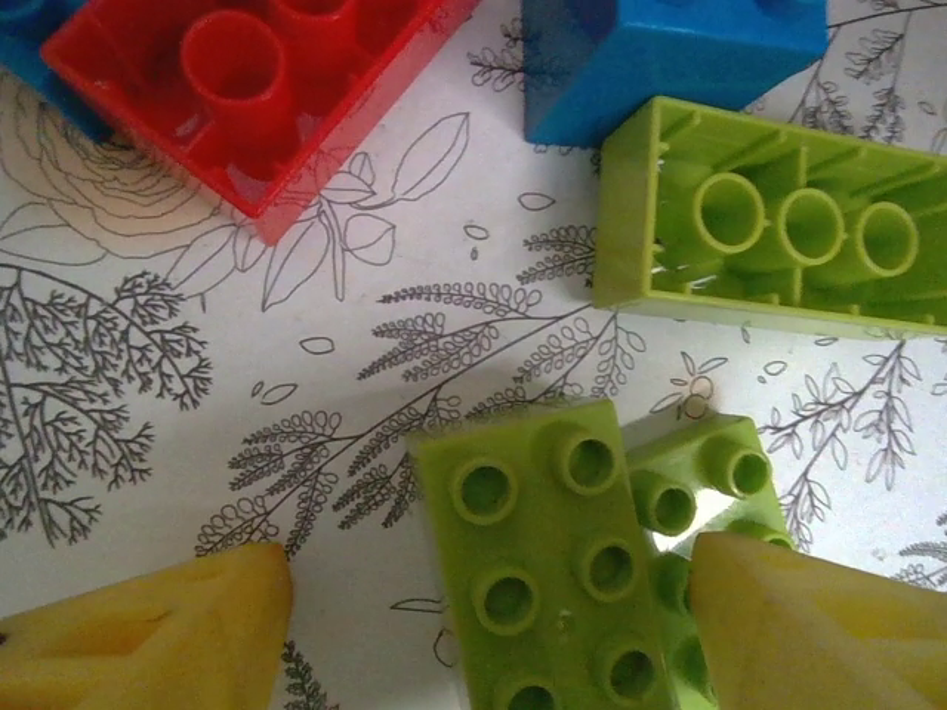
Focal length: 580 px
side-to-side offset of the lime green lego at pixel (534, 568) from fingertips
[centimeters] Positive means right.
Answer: 0.7
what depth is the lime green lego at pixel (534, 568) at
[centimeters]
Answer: 8.5
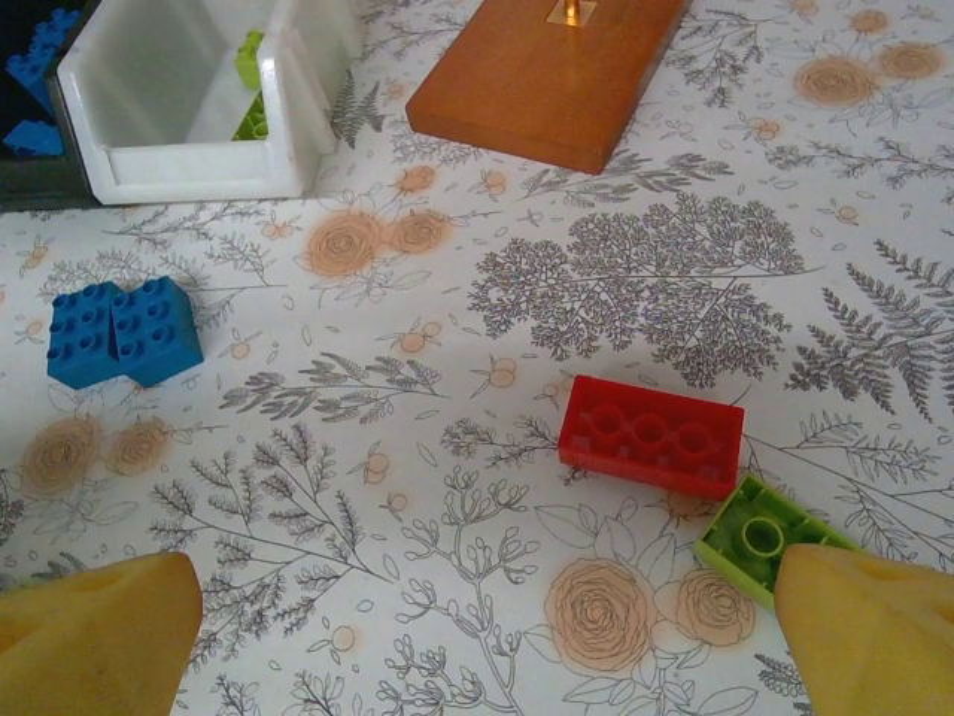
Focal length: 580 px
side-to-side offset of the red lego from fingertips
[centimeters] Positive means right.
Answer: 6.4
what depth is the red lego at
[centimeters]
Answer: 22.0
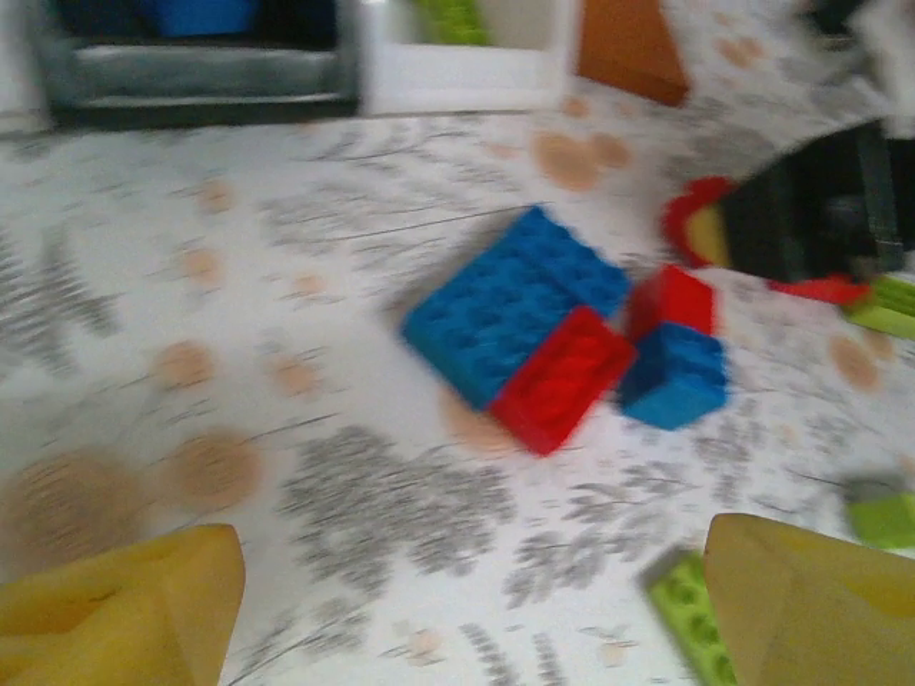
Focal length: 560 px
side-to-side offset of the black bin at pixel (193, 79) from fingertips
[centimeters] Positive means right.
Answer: -10.4
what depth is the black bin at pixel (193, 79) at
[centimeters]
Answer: 20.9
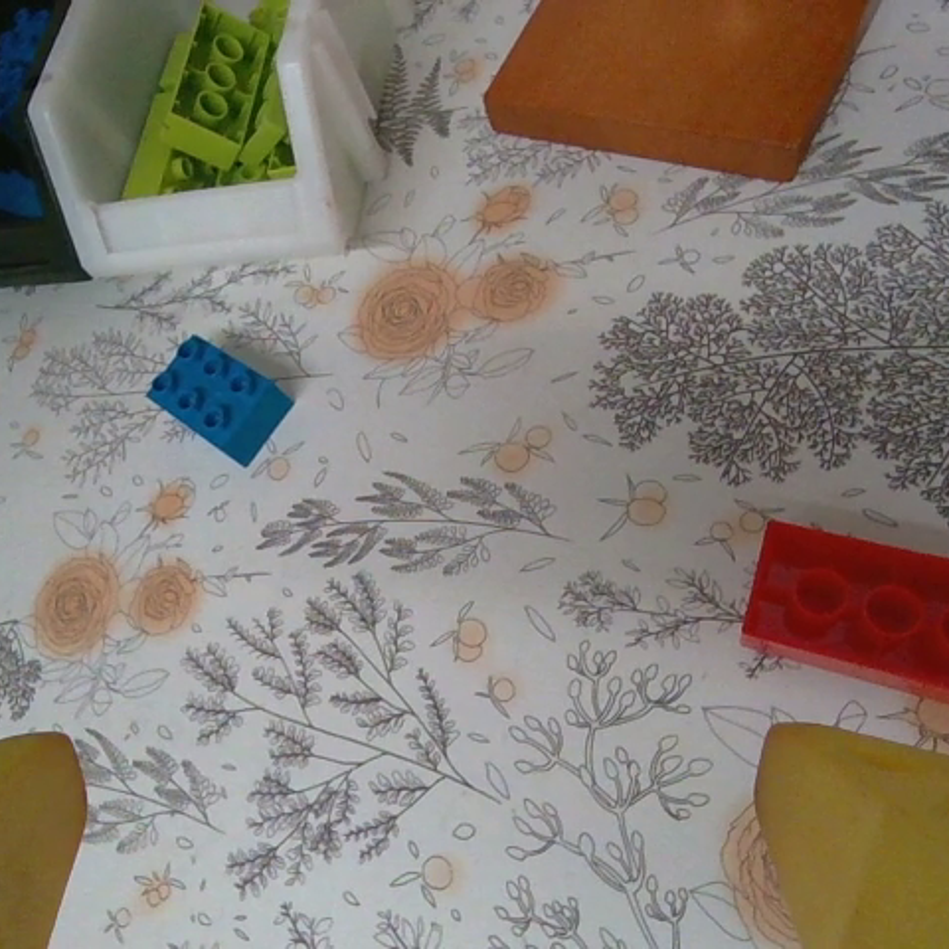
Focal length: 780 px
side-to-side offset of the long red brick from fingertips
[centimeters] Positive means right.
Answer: 11.8
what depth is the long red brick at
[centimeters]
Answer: 18.8
